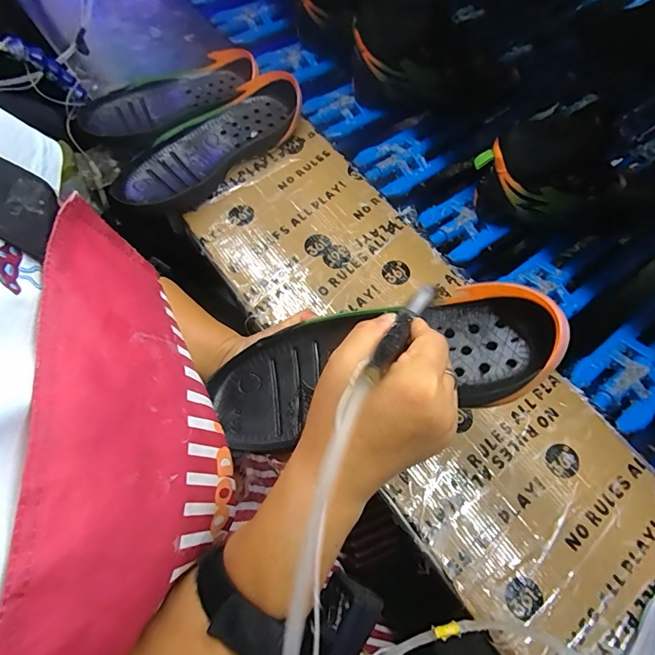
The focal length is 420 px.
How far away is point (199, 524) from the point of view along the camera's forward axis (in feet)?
0.83

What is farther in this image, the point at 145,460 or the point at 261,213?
the point at 261,213

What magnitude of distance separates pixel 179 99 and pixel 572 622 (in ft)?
2.57

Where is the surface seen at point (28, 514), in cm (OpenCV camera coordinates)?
(-11.6, 7.2, 16.4)

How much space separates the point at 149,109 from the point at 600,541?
767mm

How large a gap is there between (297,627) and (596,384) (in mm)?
481

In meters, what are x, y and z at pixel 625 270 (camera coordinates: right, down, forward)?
(0.421, -0.081, 0.598)

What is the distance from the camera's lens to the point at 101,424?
0.20 meters

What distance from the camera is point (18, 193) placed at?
0.693ft

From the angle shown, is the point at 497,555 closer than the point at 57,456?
No

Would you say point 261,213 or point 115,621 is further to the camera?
point 261,213

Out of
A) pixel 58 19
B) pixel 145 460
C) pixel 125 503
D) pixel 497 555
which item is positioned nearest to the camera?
pixel 125 503

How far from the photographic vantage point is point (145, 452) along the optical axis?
0.22m

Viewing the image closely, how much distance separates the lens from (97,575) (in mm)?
182

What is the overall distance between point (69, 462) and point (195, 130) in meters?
0.53

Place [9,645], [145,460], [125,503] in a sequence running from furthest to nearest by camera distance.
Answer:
[145,460]
[125,503]
[9,645]

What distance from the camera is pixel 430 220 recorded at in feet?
2.03

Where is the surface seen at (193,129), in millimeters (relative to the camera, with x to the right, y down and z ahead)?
(-186, -275, 588)

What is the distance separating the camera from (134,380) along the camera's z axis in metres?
0.23

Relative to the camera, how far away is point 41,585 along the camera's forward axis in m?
0.16

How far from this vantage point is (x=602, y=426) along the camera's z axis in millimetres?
454

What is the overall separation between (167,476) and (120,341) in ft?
0.26

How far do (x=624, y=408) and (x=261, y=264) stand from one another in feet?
1.56
